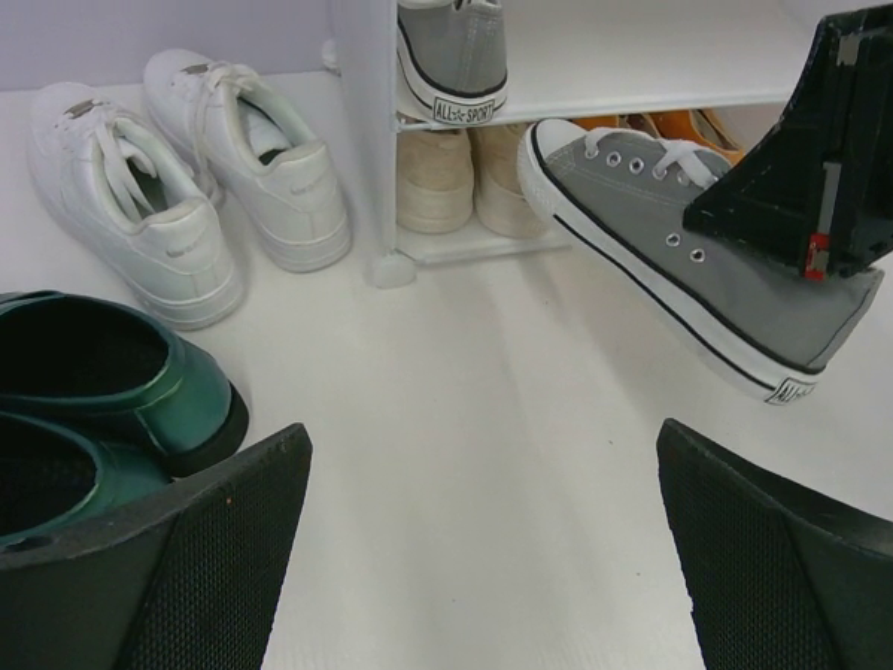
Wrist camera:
<question>In this photo, which way should my eyes move to go from the green shoe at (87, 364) to the sneaker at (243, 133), right or left?</question>
<answer>Right.</answer>
<question>If the green shoe tows the sneaker behind it, which way is the pair heading in the image, left or right?</question>
<answer>Left.</answer>
<question>If objects were handed over in order from the top of the image to the bottom, which of the sneaker or the green shoe would be handed over first?</question>
<answer>The sneaker.</answer>
<question>If you read the image row by row starting at the bottom edge, which of the sneaker or the green shoe comes up first?</question>
<answer>The green shoe.</answer>
